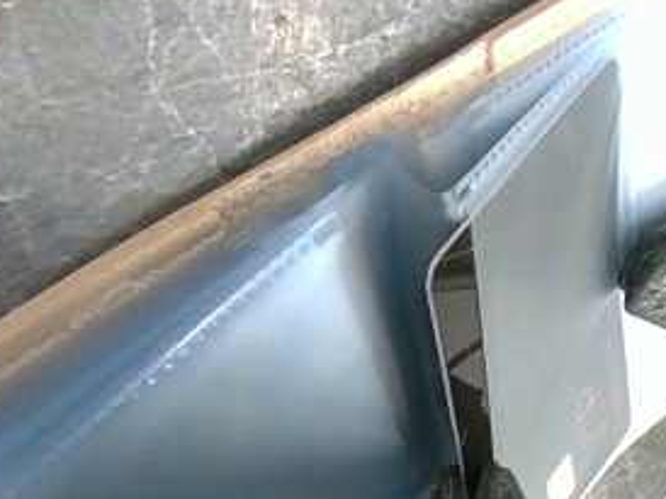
please estimate depth for point (290, 490)
0.127 meters
From the camera, how far is point (438, 62)?
0.129 meters
How far apart are point (292, 139) and point (266, 329) in real space, point to point?
0.023 meters
Report the depth value at point (373, 234).
0.124 meters
Report the depth value at point (565, 113).
0.136 meters
Checking: how far is point (266, 329) from my camera right now?
0.117 meters
Give me the depth of point (480, 273).
0.130 meters
